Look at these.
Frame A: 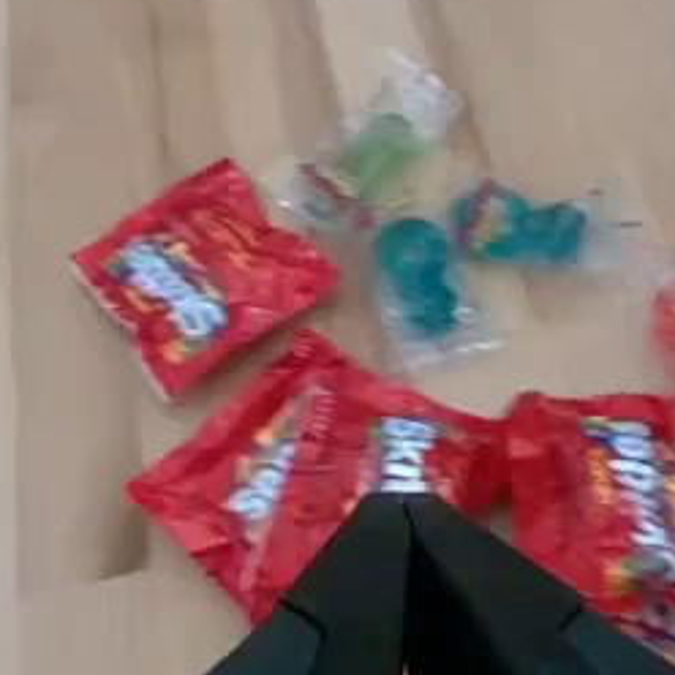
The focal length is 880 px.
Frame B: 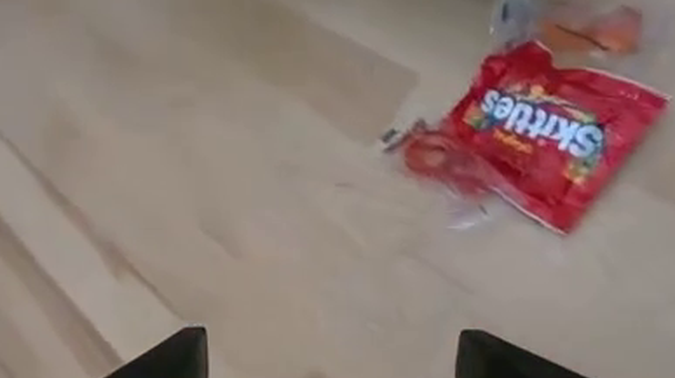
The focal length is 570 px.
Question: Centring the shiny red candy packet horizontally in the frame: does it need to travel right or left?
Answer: left

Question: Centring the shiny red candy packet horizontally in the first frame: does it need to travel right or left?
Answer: right

